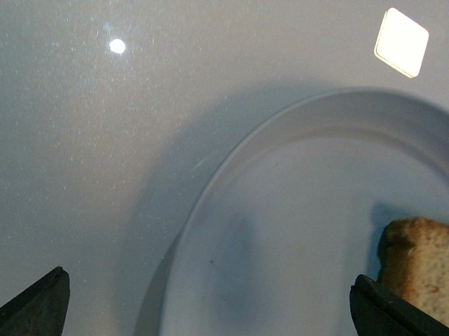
> If the gripper shifted slightly left, as seen from its camera, would its distance to the bread at (415, 249) become larger or smaller?
larger
> If the bread at (415, 249) is the target, is a leftward correction in the camera view the wrong move?
yes
